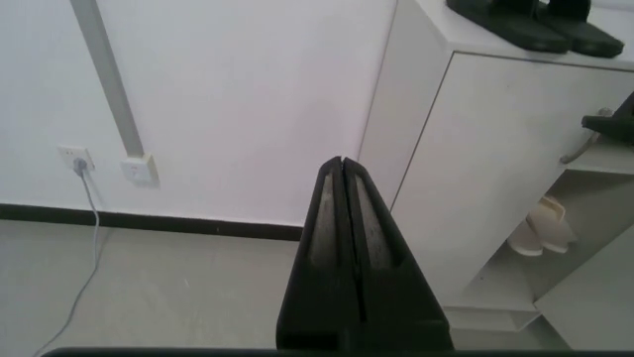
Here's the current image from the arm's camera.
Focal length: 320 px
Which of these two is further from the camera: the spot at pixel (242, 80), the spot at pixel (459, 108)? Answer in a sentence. It's the spot at pixel (242, 80).
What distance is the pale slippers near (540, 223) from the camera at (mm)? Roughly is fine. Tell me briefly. 653 millimeters, roughly.
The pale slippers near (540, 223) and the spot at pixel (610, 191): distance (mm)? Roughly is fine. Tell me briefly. About 127 millimeters apart.
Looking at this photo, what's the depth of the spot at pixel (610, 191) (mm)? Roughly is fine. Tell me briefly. 571 millimeters, roughly.
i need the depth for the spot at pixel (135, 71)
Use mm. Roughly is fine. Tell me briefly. Roughly 584 millimeters.
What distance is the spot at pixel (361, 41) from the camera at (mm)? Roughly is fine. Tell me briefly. 549 millimeters.
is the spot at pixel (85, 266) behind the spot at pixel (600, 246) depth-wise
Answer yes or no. Yes
